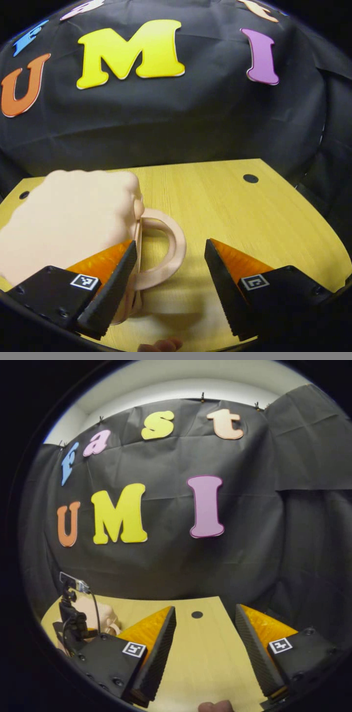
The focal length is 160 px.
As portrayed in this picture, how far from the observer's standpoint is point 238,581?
793mm

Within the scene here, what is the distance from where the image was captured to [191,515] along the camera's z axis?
75.7cm

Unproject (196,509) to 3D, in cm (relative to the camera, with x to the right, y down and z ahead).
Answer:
(9.6, -14.8, 74.9)

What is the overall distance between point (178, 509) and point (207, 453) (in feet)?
1.23

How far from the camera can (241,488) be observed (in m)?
0.75

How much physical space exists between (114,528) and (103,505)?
0.16 m

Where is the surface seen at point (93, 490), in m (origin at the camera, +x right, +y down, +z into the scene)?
(-0.466, -0.298, 0.776)

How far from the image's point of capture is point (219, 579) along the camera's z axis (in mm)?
795

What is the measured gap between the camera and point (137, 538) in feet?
2.59

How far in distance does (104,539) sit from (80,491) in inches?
14.07

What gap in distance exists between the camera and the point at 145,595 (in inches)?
32.47

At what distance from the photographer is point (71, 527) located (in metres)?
0.79

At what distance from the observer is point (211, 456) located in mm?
728

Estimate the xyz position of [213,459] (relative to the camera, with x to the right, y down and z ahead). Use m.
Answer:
(0.177, -0.451, 0.729)

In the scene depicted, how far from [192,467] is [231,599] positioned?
33.11 inches

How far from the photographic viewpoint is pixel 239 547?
0.78 meters

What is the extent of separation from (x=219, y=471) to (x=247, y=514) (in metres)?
0.29

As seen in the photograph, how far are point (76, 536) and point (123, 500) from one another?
0.37 meters
